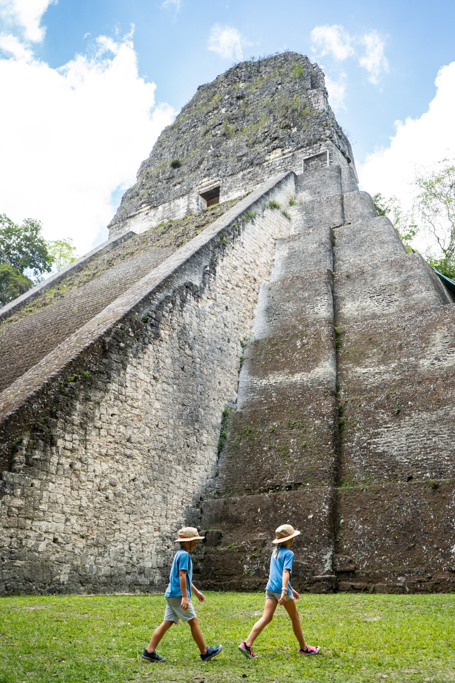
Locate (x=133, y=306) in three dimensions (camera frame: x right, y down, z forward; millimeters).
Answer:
(-1488, -554, 7852)

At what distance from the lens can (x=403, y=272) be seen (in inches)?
403

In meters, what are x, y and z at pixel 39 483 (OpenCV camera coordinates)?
(-2.19, 1.65, 5.74)

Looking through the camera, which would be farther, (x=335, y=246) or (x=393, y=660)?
(x=335, y=246)

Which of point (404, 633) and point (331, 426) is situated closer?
point (404, 633)

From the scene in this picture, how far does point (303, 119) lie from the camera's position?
17.7 meters

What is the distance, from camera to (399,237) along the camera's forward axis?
12.0 meters

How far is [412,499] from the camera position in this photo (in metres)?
6.45

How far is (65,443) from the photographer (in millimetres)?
6160

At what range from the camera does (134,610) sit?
5.11 meters

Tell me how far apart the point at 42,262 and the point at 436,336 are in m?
22.4

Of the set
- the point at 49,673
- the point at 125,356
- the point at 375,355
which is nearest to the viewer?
the point at 49,673

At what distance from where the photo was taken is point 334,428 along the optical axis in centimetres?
785

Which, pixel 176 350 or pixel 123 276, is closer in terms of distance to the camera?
pixel 176 350

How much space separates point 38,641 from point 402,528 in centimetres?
448

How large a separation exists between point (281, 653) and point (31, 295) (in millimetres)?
12015

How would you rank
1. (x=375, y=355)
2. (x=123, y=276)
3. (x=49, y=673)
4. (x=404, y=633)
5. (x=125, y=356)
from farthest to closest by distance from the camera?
(x=123, y=276) → (x=375, y=355) → (x=125, y=356) → (x=404, y=633) → (x=49, y=673)

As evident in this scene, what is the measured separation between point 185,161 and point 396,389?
15.5 metres

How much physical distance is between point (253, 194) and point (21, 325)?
7.24m

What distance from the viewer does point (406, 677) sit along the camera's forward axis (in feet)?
10.6

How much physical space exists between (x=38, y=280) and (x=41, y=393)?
20834 mm

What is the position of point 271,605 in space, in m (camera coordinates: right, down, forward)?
(0.34, 2.03, 3.80)

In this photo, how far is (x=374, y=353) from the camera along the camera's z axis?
883cm
